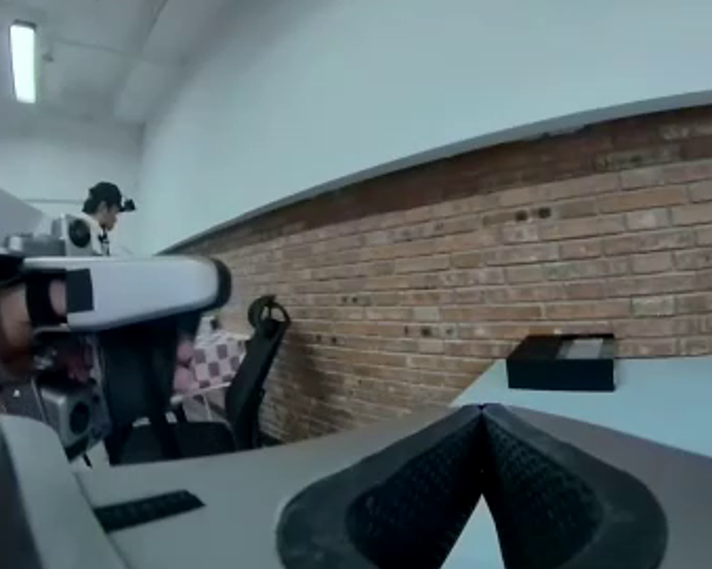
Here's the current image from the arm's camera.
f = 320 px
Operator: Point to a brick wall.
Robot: (647, 234)
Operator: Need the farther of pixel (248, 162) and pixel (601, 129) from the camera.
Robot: Pixel (248, 162), I'd say.
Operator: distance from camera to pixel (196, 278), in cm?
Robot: Depth: 15.7 cm.
